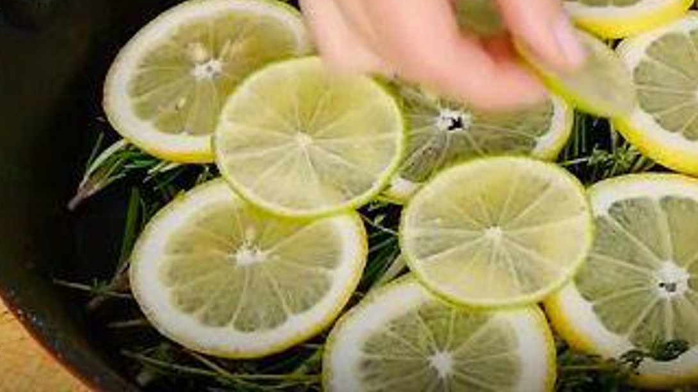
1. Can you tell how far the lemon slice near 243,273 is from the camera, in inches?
roughly 23.6 inches
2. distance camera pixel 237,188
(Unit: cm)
roughly 60.5 centimeters
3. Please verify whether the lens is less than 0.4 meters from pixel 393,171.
no
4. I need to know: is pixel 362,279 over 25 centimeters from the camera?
yes
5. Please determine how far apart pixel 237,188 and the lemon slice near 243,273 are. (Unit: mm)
roughly 22 millimeters
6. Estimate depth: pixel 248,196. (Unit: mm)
roughly 605 millimeters
